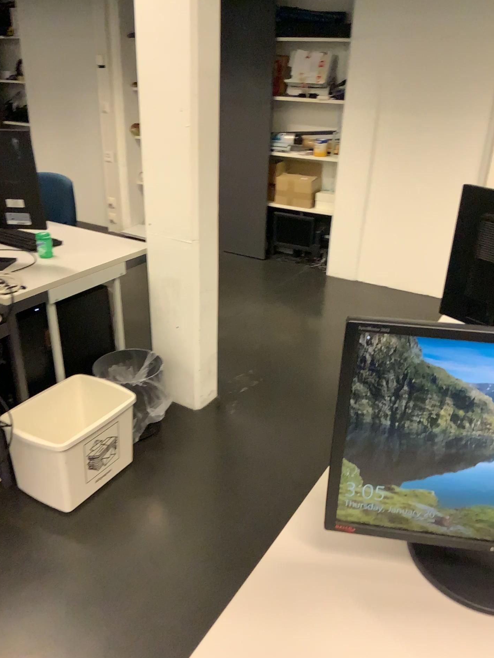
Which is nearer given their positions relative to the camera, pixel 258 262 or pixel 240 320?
pixel 240 320

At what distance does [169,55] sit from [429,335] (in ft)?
5.57

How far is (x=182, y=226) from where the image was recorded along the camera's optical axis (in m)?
2.29

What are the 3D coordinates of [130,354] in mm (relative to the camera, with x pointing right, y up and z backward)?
(-518, -113, -2486)

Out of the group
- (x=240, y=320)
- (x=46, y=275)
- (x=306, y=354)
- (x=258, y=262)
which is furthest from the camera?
(x=258, y=262)

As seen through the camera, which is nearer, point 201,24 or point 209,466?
point 201,24

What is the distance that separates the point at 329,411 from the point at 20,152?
5.66 feet

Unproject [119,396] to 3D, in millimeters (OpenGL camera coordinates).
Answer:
(-526, -279, -2319)

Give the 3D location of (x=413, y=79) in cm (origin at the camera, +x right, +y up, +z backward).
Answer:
(107, 161, -358)

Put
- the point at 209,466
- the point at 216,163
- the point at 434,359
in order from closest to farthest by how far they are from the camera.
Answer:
1. the point at 434,359
2. the point at 209,466
3. the point at 216,163

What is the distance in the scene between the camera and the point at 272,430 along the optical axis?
2.51 metres

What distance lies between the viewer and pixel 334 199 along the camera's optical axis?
4.16m

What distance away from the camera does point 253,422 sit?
2560 mm

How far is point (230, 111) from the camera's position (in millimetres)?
4377

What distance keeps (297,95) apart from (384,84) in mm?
740

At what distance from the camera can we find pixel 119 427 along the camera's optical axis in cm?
215

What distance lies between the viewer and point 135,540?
1904 millimetres

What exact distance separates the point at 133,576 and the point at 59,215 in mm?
1942

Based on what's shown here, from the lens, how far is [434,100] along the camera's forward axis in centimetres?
356

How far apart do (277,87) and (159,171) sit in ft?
7.95

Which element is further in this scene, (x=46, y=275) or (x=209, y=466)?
(x=209, y=466)

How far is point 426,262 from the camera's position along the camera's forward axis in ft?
13.0

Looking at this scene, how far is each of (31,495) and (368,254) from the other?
296cm
